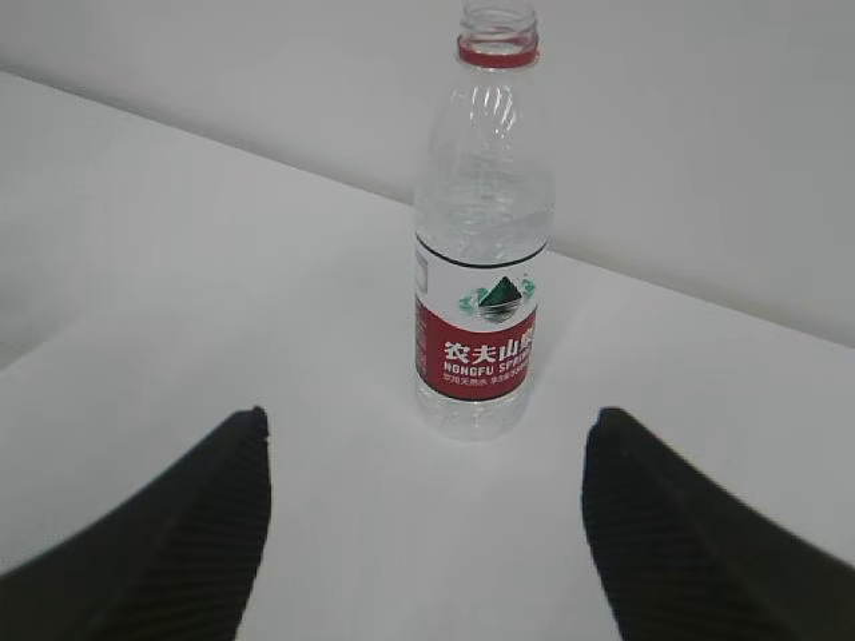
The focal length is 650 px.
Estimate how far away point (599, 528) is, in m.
0.110
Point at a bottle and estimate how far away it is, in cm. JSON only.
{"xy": [485, 190], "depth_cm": 27.7}
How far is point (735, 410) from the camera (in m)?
0.385
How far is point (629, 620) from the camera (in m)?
0.097
